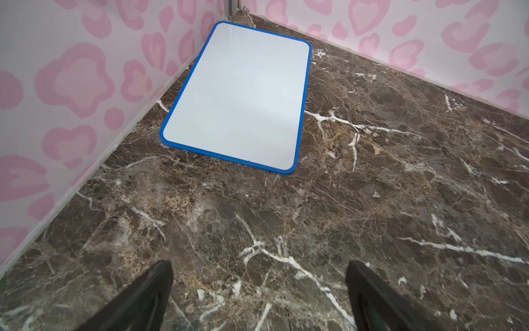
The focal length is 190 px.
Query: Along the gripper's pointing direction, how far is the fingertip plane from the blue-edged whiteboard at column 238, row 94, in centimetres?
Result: 27.7cm
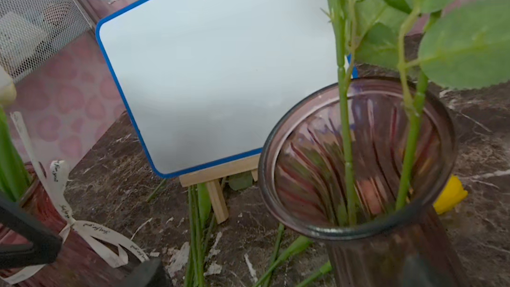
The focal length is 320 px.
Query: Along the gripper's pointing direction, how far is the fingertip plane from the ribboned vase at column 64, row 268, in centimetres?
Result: 13.0cm
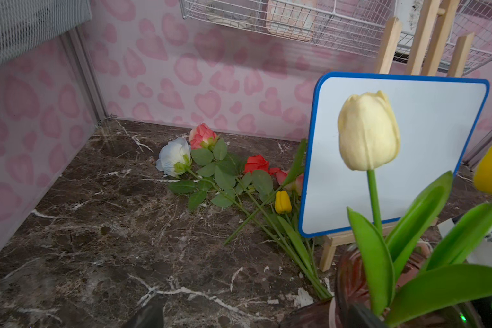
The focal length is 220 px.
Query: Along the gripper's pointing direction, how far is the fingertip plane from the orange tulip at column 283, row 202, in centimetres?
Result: 31.8cm
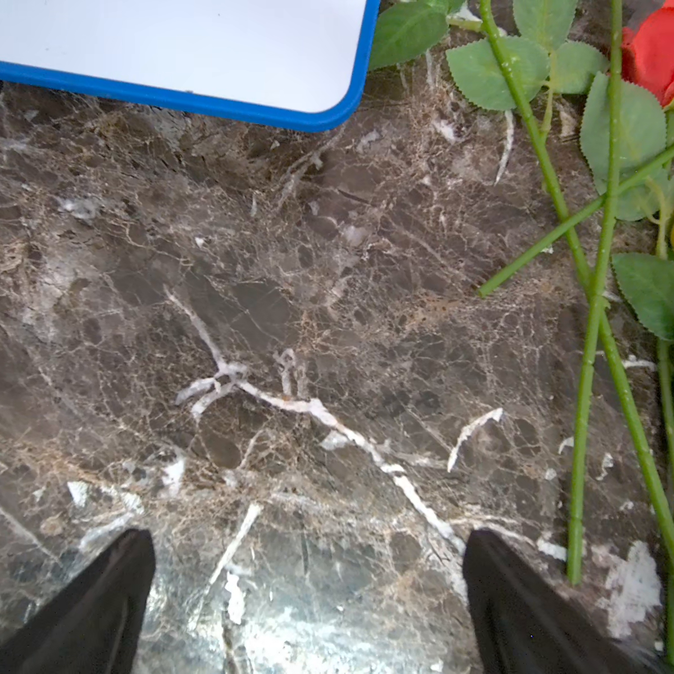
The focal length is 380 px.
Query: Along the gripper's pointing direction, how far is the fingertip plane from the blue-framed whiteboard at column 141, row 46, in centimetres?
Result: 13.7cm
